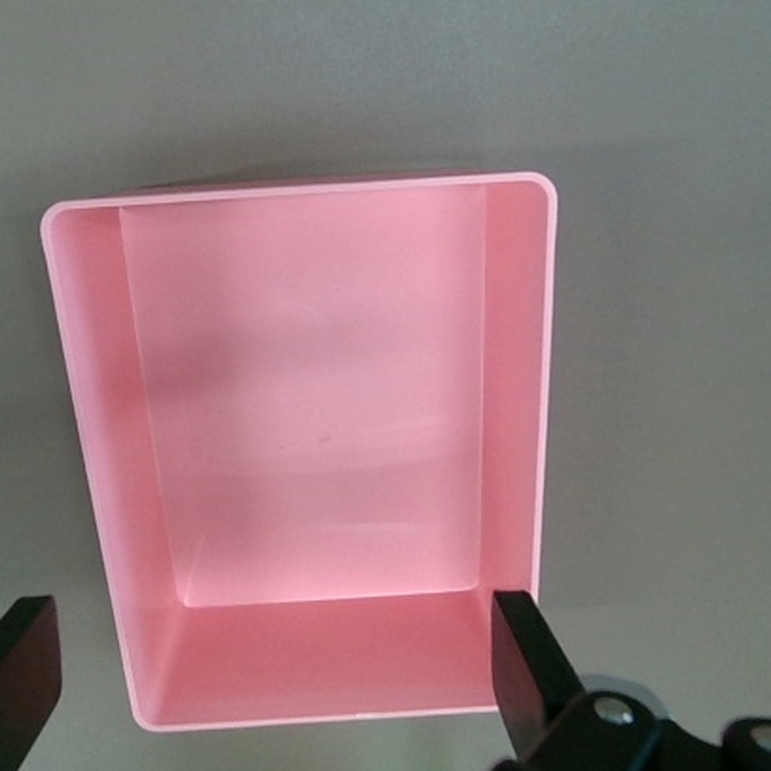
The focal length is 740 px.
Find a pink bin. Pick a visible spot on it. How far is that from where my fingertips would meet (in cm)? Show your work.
Where the fingertips would meet: pixel (276, 605), depth ≈ 16.4 cm
Pink bin: pixel (309, 362), depth ≈ 46.9 cm
Forward = object depth - fingertip depth = 46.9 - 16.4 = 30.5 cm
Right of the fingertips ≈ 0.1 cm
Down from the fingertips ≈ -4.4 cm
Straight-line distance = √(forward² + right² + down²) = √(30.5² + 0.1² + (-4.4)²) = 30.8 cm
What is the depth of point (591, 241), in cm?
44.5
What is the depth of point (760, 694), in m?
0.570
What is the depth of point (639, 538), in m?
0.518
